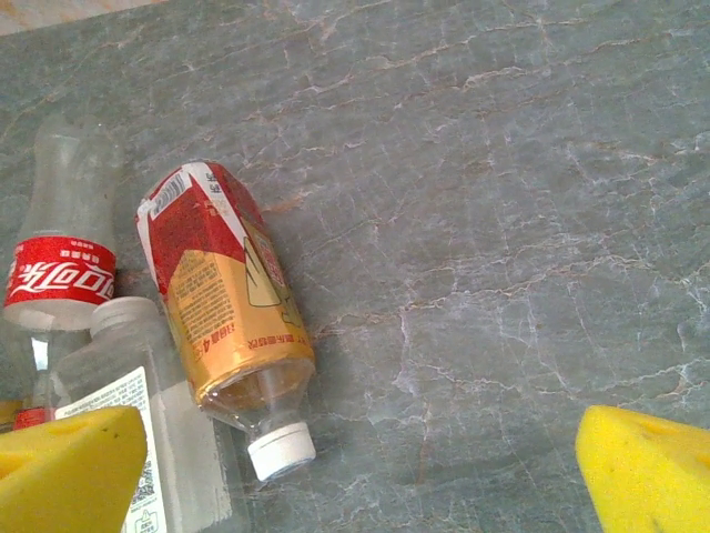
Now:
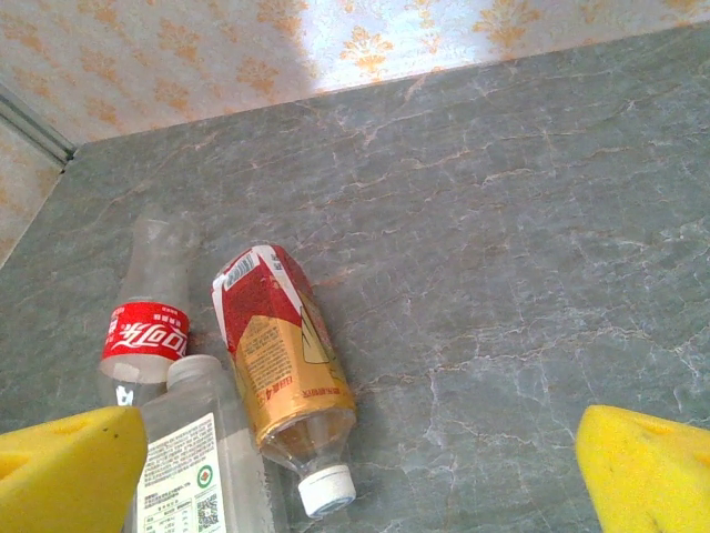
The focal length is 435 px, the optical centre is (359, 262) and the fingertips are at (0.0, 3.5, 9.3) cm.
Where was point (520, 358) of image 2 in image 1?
[505, 292]
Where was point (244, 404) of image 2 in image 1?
[180, 355]
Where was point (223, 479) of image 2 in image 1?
[158, 443]
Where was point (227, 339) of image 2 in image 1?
[157, 278]
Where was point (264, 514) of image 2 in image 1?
[211, 479]
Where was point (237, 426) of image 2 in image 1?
[174, 380]
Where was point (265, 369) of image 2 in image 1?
[202, 315]
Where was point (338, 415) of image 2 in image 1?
[293, 366]
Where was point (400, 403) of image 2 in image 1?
[366, 347]
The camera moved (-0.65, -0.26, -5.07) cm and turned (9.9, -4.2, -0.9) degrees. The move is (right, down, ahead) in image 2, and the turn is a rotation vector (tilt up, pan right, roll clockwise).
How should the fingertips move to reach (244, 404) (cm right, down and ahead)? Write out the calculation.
Same point in image 1: (180, 355)
Lens distortion: small
Without the rotation = (180, 355) rotated by (-9.9, 4.2, 0.9) degrees = (206, 431)
Disparity in x = 206 − 244 = -38 px
Pixels from centre = 206 − 359 = -153 px
Depth = (focal length × move right − pixels from centre × move ahead) / disparity = (435 × (-0.65) − (-153) × (-5.07)) / (-38) = (-282.75 − 775.71) / (-38) = -1058.46 / (-38) = 27.9 cm
Right of the camera = (x − centre x) × depth / focal length = (244 − 359) × 27.9 / 435 = -7.4 cm
Down from the camera = (y − centre y) × depth / focal length = (404 − 262) × 27.9 / 435 = 9.1 cm
Offset = (right, down, depth) − fingertips = (-7.4, 9.1, 27.9) − (0.0, 3.5, 9.3) = (-7.4, 5.6, 18.6) cm
Between the fingers? no
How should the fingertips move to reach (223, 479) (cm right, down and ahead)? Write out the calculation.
Same point in image 1: (158, 443)
Lens distortion: small
Without the rotation = (158, 443) rotated by (-9.9, 4.2, 0.9) degrees = (176, 528)
Disparity in y = 528 − 479 = 49 px
Pixels from centre = 528 − 262 = 266 px
Depth = (focal length × move down − pixels from centre × move ahead) / disparity = (435 × (-0.26) − 266 × (-5.07)) / 49 = (-113.1 − (-1348.62)) / 49 = 1235.52 / 49 = 25.2 cm
Right of the camera = (x − centre x) × depth / focal length = (223 − 359) × 25.2 / 435 = -7.9 cm
Down from the camera = (y − centre y) × depth / focal length = (479 − 262) × 25.2 / 435 = 12.6 cm
Offset = (right, down, depth) − fingertips = (-7.9, 12.6, 25.2) − (0.0, 3.5, 9.3) = (-7.9, 9.1, 15.9) cm
Between the fingers? no
